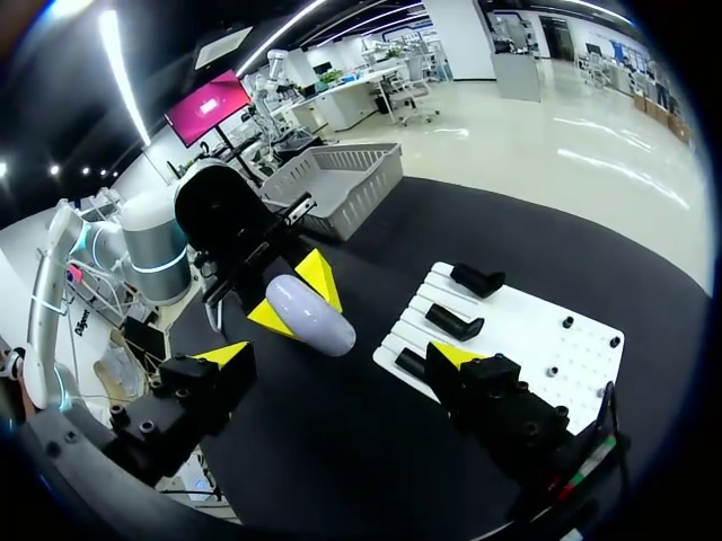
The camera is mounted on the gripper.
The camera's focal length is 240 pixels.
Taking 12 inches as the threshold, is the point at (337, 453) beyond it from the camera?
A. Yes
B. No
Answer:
B. No
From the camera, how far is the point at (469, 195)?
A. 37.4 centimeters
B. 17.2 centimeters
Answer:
A. 37.4 centimeters
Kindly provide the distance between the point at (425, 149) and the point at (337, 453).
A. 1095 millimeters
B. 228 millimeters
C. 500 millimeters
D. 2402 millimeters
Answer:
D. 2402 millimeters
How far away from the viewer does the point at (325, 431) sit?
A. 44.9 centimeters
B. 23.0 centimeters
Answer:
B. 23.0 centimeters
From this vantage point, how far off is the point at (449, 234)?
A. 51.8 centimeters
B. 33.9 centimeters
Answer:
B. 33.9 centimeters
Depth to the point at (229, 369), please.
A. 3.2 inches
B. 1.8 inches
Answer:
A. 3.2 inches
